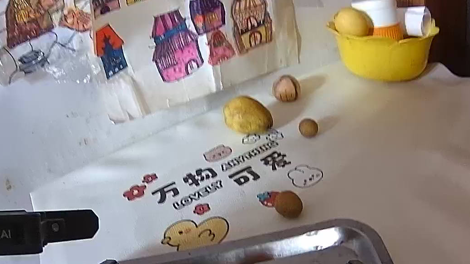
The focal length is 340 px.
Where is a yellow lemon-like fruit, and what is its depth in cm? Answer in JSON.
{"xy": [246, 114], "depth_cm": 46.8}
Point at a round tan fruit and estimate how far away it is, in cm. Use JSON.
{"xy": [287, 88], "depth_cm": 54.3}
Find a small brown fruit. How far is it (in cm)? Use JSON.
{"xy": [289, 204], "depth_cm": 34.2}
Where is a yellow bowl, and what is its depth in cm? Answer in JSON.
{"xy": [386, 53], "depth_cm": 49.0}
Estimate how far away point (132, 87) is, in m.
0.49
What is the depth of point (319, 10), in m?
0.59
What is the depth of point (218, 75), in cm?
54.9
